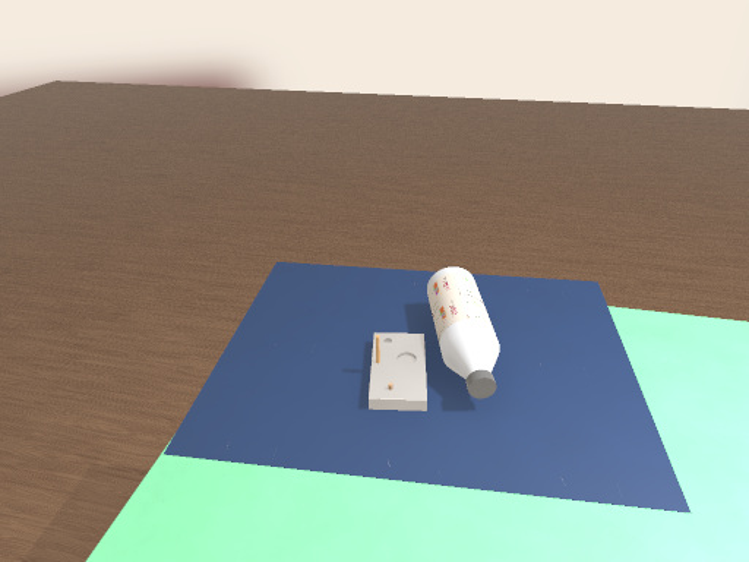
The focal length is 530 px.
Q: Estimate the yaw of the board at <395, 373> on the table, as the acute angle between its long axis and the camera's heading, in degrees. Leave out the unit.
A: 3
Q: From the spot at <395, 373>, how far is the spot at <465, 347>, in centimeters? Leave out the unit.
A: 8.6
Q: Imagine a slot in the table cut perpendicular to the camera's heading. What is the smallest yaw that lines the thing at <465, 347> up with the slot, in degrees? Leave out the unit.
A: 87
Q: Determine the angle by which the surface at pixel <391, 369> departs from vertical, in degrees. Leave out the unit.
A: 89
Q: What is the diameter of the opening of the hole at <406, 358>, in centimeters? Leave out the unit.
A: 2.3
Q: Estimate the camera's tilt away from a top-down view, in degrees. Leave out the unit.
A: 58
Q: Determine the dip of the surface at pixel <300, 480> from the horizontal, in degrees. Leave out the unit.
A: 0
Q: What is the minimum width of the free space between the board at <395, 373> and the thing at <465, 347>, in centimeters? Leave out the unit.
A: 1.6
